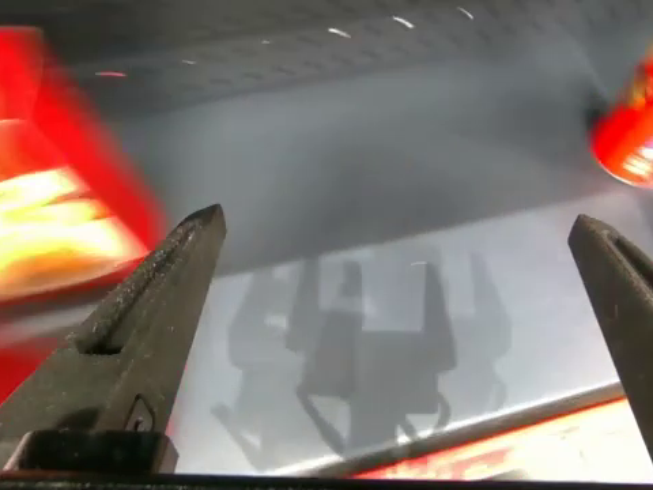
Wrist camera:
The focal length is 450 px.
Question: If you measured from the camera, would the spot at x=241, y=61 or the spot at x=202, y=230 be closer? Answer in a sentence.
Answer: Pretty sure it's the spot at x=202, y=230.

Question: Give me the range from the camera to the spot at x=380, y=37. Report lengths in metres. Tell me briefly.
Answer: 0.361 meters from the camera.

Question: What's the distance from my viewpoint to the spot at x=340, y=127? Report lengths in metres. Answer in a sentence.
Answer: It's 0.351 meters away.

Question: What distance is the spot at x=158, y=199 from the camera at? Report lengths in metres. Tell me briefly.
Answer: About 0.323 meters.

Question: closest to cam between the spot at x=225, y=76 and the spot at x=236, y=233? Answer in a sentence.
Answer: The spot at x=236, y=233 is closer to the camera.

